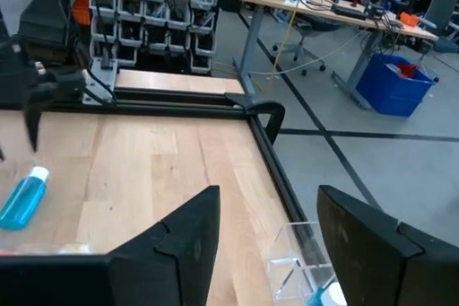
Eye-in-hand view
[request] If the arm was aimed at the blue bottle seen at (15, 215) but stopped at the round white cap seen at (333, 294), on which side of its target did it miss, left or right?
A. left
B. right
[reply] B
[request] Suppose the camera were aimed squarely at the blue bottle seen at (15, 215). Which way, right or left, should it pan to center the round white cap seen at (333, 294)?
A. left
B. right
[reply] B
